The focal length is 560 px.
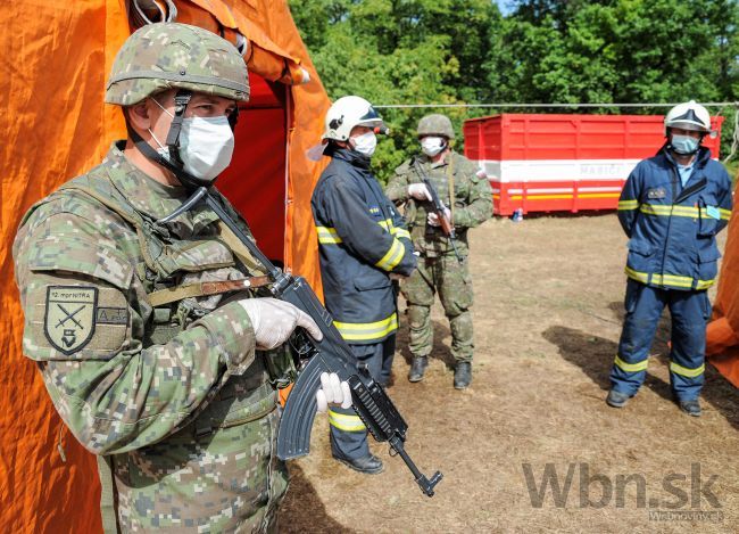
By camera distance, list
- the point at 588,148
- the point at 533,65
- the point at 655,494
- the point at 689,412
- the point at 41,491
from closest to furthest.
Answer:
the point at 41,491
the point at 655,494
the point at 689,412
the point at 588,148
the point at 533,65

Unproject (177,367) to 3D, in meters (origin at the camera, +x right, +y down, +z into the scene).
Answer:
(-0.43, 0.22, 1.25)

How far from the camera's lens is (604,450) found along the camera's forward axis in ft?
11.9

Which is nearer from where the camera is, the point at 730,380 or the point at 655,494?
the point at 655,494

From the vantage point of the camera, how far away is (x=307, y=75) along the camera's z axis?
359 cm

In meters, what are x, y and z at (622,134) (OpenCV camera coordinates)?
(5.67, -2.96, 12.66)

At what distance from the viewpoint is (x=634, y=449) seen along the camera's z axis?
3650mm

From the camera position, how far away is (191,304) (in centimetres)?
141

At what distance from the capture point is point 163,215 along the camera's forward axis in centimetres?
142

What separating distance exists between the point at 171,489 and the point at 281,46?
3.18 meters

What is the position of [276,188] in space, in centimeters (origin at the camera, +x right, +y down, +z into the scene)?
(-79, -67, 484)

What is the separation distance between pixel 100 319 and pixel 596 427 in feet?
11.9

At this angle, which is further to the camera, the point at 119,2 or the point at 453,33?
the point at 453,33

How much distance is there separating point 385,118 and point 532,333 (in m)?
10.4

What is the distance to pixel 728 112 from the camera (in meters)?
20.5

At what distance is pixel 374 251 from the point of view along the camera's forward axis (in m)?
3.25

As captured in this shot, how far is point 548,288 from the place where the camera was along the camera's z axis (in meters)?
7.43

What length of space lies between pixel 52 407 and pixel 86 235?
98cm

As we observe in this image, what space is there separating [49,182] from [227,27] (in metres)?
1.15

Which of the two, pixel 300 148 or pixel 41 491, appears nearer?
pixel 41 491

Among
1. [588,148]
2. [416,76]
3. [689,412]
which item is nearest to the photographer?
[689,412]

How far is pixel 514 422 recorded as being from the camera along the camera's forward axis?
4004 mm

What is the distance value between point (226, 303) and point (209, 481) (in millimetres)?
457
